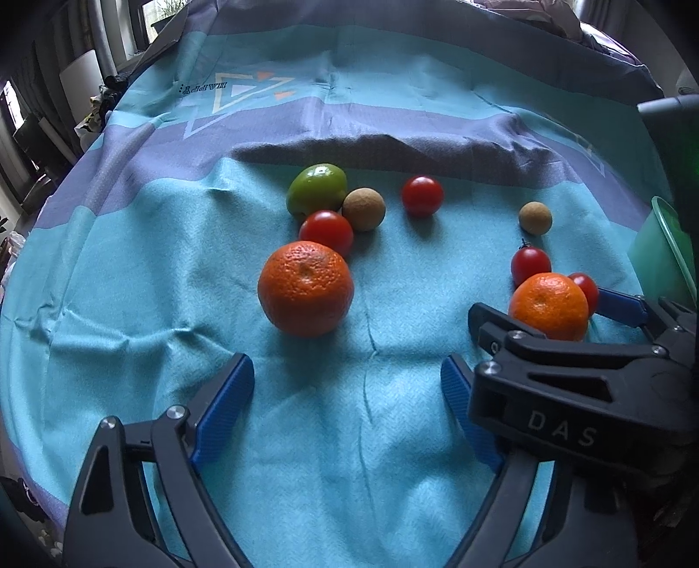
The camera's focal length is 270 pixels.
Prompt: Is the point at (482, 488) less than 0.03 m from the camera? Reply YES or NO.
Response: NO

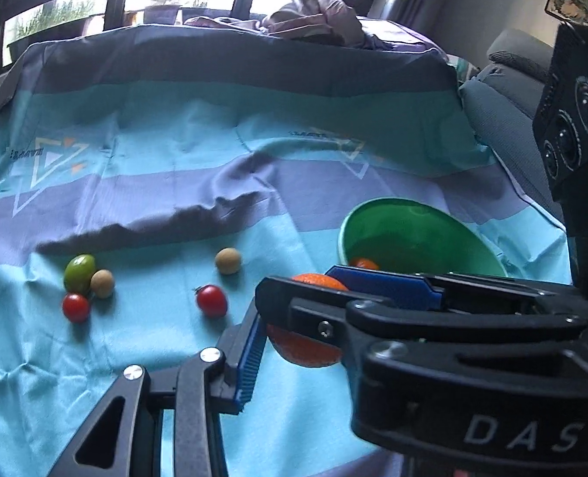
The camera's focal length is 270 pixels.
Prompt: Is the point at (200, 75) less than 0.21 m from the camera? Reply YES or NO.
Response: NO

